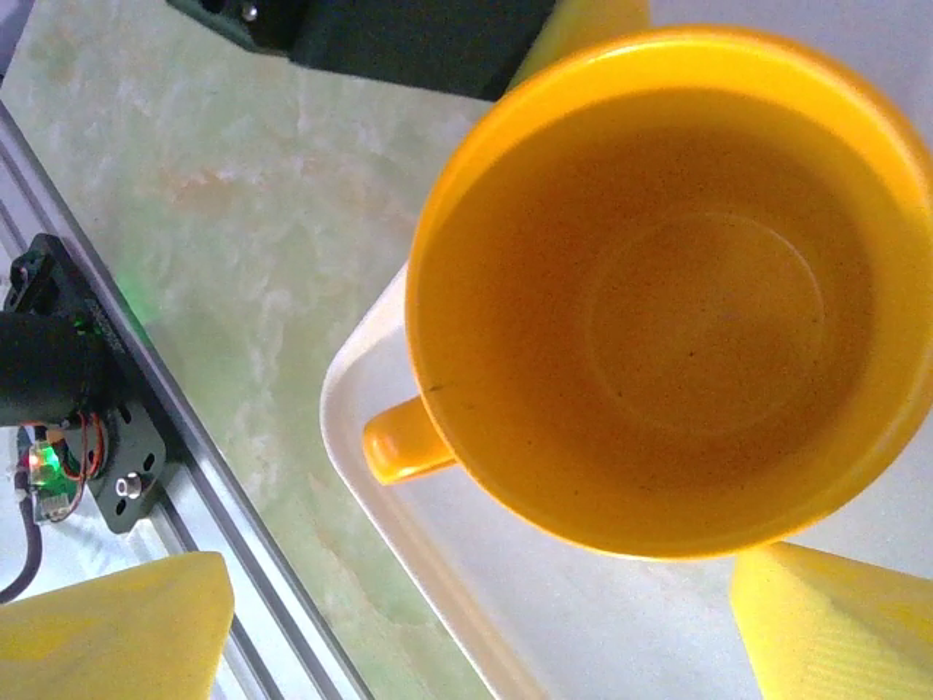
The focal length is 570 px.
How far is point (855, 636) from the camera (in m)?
0.065
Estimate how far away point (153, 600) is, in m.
0.074
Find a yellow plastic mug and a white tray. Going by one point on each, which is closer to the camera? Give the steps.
Yellow plastic mug: at (668, 292), depth ≈ 16.6 cm
White tray: at (551, 619), depth ≈ 19.0 cm
Comparison: 16.6 < 19.0
Closer to the camera: yellow plastic mug
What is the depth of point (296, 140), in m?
0.265
